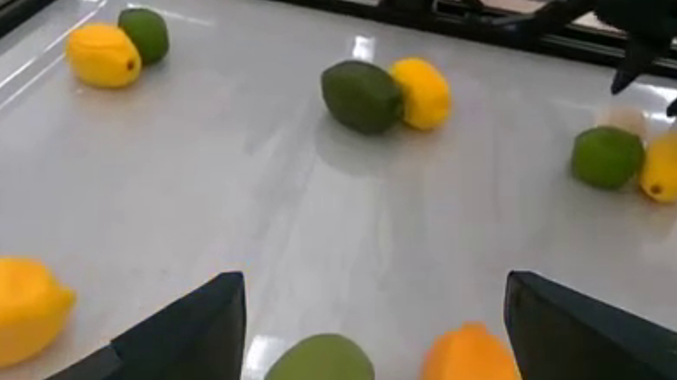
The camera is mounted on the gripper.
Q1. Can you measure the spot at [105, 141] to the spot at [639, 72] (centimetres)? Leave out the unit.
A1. 40.3

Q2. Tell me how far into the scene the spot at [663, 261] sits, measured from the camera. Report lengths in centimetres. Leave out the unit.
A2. 40.3

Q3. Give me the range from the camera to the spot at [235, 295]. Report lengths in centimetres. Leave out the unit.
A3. 9.5

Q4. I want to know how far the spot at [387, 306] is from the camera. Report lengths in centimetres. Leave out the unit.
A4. 33.7

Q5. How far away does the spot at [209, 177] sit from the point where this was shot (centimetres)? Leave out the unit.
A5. 40.3

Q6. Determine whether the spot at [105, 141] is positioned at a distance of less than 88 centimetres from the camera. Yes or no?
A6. Yes

